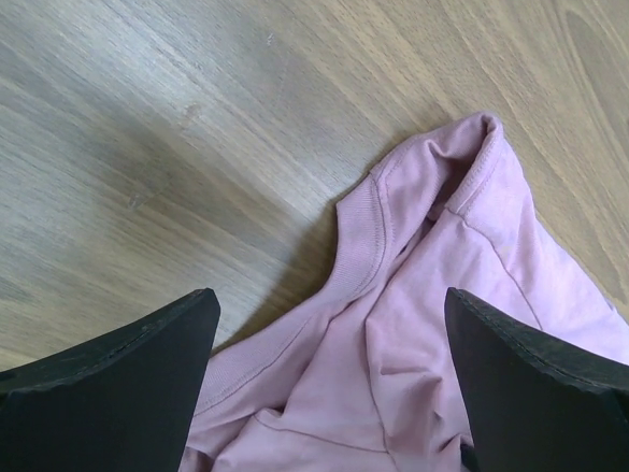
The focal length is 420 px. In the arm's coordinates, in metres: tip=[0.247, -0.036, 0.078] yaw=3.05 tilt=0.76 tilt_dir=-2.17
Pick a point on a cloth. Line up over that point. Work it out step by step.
Cloth: at (336, 406)
Going straight down, the gripper lands at: (276, 254)
Gap right in the image ~ 0.030 m
Gap up in the image ~ -0.092 m
Image right, in the arm's axes = (cos(yaw), sin(yaw)) = (cos(3.05), sin(3.05)) = (-0.996, 0.091)
Image up, in the arm's axes = (-sin(yaw), cos(yaw)) = (-0.091, -0.996)
Move = gap right * image right + gap up * image up = 0.030 * (-0.996, 0.091) + (-0.092) * (-0.091, -0.996) = (-0.022, 0.094) m
New position = tip + move = (0.247, -0.036) + (-0.022, 0.094) = (0.225, 0.058) m
Distance to move = sqrt((-0.022)**2 + 0.094**2) = 0.097 m
Lined up to begin with (within 0.02 m)? 0.097 >= 0.02, so no
